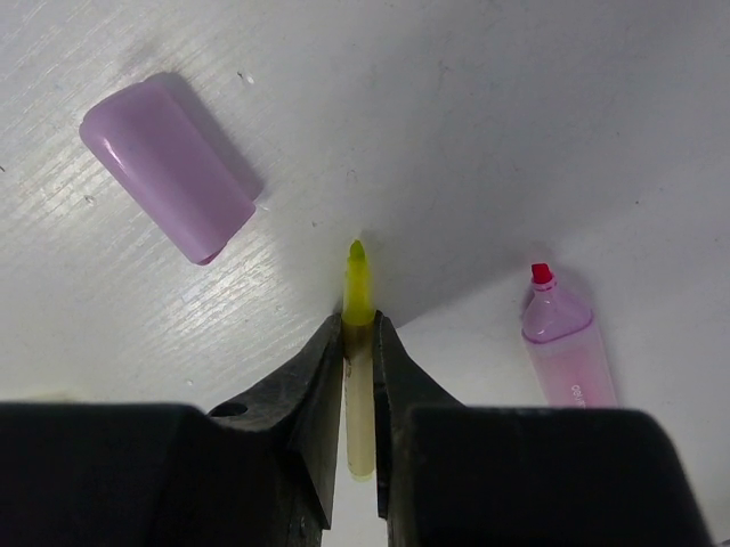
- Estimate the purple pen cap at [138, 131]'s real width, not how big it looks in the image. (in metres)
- Just about 0.022m.
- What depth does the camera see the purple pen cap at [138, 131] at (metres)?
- Close to 0.098m.
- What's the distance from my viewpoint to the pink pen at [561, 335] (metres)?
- 0.143m from the camera.
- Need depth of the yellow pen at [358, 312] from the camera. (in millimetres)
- Its depth is about 139mm.
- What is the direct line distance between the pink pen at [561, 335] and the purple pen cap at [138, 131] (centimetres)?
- About 13.1cm apart.
